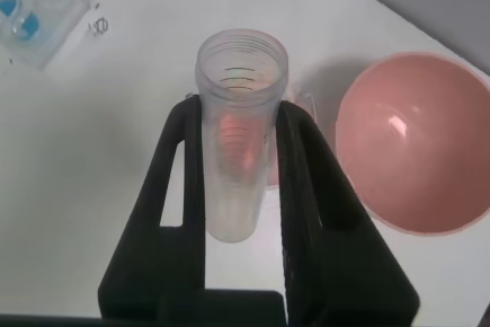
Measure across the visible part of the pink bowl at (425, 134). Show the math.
Real size ≈ 14.8 cm
Edges: (379, 62), (470, 223)
Apparent size = sqrt((470 - 379)^2 + (223 - 62)^2) = 185 px
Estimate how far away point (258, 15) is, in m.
0.374
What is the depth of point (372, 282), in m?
0.067
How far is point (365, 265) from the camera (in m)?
0.071
